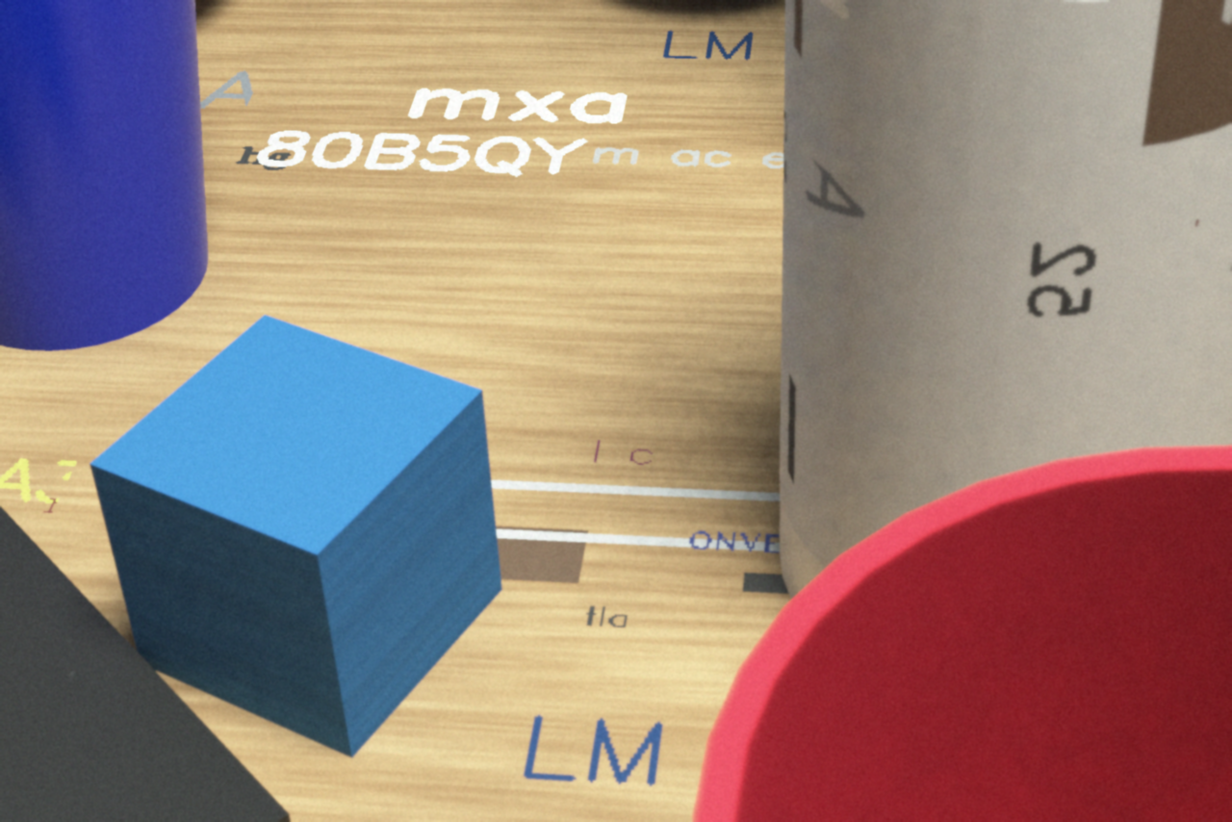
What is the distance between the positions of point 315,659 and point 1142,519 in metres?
0.140

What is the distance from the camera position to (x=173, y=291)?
388mm

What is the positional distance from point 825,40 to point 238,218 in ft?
0.605

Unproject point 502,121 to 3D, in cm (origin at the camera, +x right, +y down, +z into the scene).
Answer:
(-2.3, -5.9, 43.8)

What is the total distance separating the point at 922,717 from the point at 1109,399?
0.089 metres

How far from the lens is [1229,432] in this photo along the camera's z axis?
0.956 ft

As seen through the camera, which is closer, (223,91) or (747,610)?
(747,610)

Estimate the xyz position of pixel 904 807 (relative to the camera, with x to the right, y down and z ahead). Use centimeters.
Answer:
(2.7, 3.7, 20.1)

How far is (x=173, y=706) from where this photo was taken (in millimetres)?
306

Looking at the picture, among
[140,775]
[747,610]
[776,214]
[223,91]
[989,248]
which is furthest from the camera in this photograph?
[223,91]

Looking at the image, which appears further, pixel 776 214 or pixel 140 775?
pixel 776 214

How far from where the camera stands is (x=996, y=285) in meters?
0.261

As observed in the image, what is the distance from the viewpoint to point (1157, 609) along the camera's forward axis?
196mm

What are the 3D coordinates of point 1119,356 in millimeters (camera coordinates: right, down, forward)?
(63, -7, 267)

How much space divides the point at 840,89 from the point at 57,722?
0.143 meters

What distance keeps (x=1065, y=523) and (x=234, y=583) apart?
14.1cm

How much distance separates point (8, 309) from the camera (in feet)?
1.235

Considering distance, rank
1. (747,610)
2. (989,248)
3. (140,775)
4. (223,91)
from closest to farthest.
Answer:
(989,248), (140,775), (747,610), (223,91)

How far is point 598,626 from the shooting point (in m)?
0.323

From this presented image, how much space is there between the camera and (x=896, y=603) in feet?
0.597

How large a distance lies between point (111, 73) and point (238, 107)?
0.322 feet

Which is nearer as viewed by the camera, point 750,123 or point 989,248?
point 989,248

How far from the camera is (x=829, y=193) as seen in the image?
27.1 centimetres
